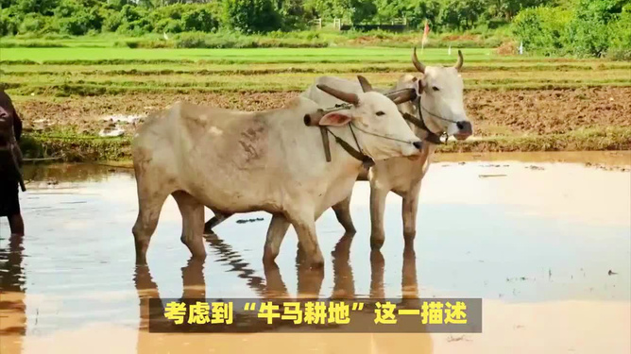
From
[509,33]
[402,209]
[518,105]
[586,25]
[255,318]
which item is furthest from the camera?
[509,33]

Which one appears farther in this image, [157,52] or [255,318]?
[157,52]

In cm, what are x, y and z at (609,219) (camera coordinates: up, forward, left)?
(-38, 1061, -263)

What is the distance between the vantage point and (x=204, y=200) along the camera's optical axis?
310 inches

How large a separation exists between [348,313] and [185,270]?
5.57ft

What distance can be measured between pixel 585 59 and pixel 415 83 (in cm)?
2506

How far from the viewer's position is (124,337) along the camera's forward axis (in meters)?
6.72

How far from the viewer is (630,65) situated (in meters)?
29.1

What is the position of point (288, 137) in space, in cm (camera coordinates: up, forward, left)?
(26, 769, 17)

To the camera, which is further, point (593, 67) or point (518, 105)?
point (593, 67)

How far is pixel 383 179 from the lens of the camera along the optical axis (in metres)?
8.75

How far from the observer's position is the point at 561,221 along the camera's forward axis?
10.5 meters

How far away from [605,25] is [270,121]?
93.4 ft

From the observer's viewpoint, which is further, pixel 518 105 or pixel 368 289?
pixel 518 105

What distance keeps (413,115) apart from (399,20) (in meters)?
49.4

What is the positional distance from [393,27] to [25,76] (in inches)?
1224

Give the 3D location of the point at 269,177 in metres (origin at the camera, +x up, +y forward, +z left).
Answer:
(-0.01, 7.66, 0.30)

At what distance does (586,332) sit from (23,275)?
391 centimetres

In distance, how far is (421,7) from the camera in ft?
182

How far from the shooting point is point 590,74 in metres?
26.6

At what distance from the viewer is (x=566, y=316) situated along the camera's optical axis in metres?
7.21

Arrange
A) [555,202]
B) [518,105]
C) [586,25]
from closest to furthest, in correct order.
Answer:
[555,202]
[518,105]
[586,25]

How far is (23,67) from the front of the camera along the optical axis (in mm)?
28078
